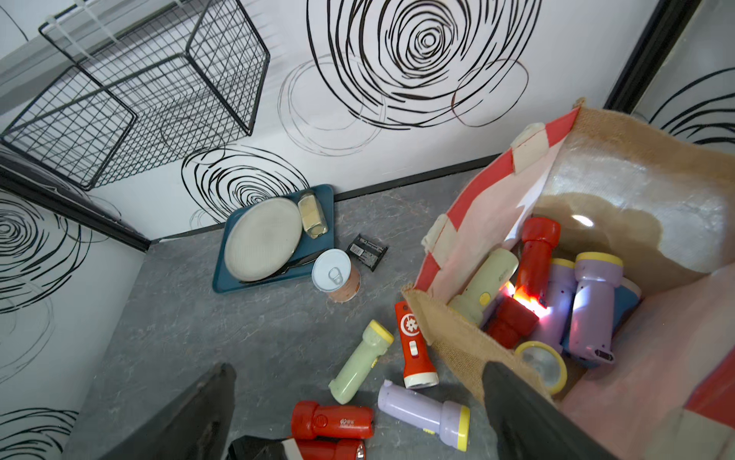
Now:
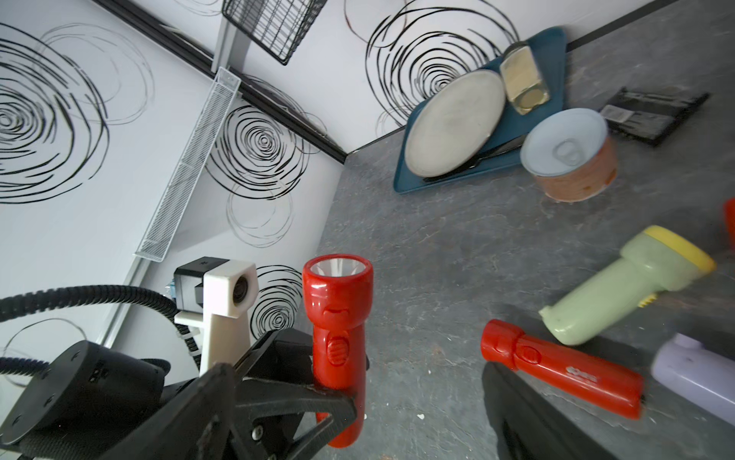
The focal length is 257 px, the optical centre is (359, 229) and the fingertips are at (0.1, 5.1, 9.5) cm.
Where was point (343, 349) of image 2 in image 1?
out of view
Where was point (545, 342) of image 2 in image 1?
[330, 407]
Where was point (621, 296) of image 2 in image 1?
[364, 364]
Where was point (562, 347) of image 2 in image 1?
[339, 407]
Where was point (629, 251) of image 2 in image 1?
[365, 336]
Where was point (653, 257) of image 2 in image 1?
[373, 339]
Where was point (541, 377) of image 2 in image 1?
[329, 434]
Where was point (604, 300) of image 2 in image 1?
[357, 368]
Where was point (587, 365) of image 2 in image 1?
[350, 414]
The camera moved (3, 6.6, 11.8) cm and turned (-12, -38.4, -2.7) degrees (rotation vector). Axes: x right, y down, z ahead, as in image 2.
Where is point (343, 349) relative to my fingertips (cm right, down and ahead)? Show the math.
Match in image 1: out of view, so can't triangulate
Estimated depth ~ 15.8 cm
Right of the camera ~ -1.0 cm
Down from the camera ~ 6.9 cm
From the fingertips = (right, down, depth) - fingertips = (-1.0, 6.9, 15.8) - (0.1, 5.1, 9.5) = (-1.1, 1.8, 6.3) cm
Between the fingers? no
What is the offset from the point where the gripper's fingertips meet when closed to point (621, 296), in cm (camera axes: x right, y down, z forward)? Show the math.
Match in image 1: (364, 364)
Lens distortion: small
With the camera's turn undone = (364, 364) rotated by (12, 38.4, 2.7) degrees = (553, 330)
Disparity in x = 553 - 621 = -68 px
Pixels from centre = 553 - 359 = 194 px
Depth = (focal length * move right - pixels from centre * move ahead) / disparity = (257 * 3 - 194 * 11.8) / (-68) = (771 - 2289.2) / (-68) = -1518.2 / (-68) = 22.3 cm
Right of the camera ~ 22.8 cm
Down from the camera ~ 5.5 cm
From the fingertips = (right, down, depth) - fingertips = (22.8, 5.5, 22.3) - (0.1, 5.1, 9.5) = (22.7, 0.4, 12.8) cm
Between the fingers? no
